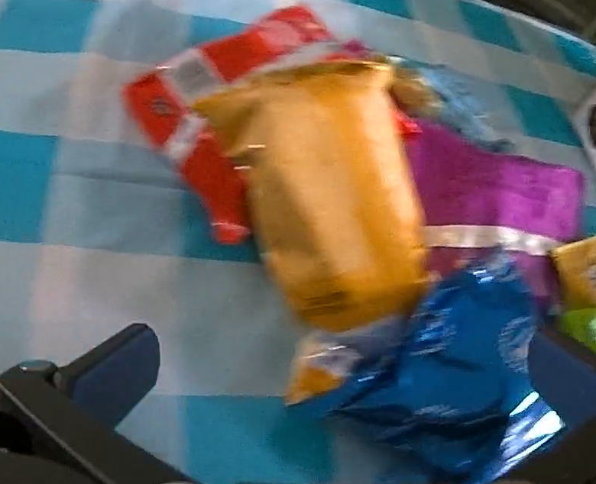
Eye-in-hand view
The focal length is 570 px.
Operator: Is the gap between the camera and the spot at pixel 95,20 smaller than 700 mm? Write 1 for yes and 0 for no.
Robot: 1
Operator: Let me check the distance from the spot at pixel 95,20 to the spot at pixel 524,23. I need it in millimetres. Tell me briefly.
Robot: About 379 mm, straight-line.
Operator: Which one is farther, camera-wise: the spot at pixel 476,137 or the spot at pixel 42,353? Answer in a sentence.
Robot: The more distant is the spot at pixel 476,137.
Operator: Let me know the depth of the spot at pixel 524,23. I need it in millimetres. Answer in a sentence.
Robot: It's 468 mm away.
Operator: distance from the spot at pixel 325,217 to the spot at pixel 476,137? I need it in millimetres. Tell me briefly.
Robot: ~145 mm
